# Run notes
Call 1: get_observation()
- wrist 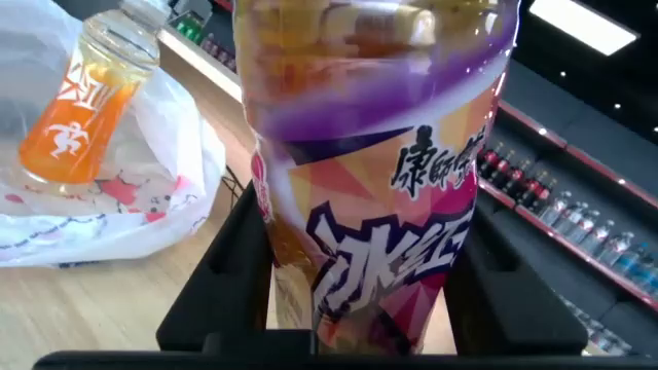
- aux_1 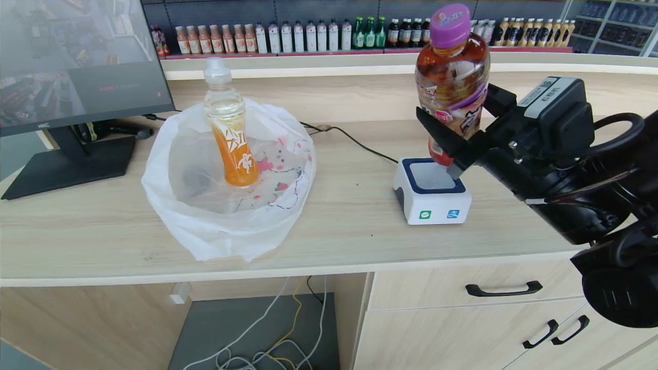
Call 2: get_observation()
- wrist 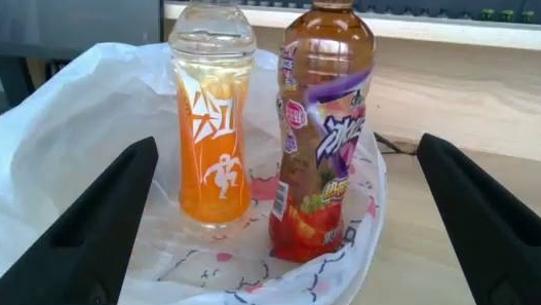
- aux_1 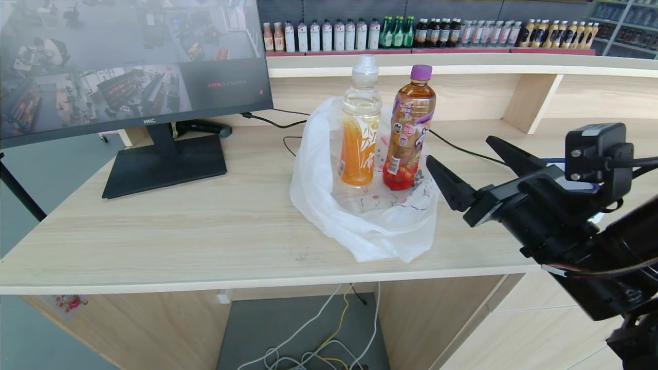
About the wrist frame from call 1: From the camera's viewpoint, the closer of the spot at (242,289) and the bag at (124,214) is the spot at (242,289).
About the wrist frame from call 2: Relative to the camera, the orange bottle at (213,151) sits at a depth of 27.1cm.
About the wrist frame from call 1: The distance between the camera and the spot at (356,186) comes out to 7.0cm.
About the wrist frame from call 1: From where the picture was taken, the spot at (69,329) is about 24.6cm away.
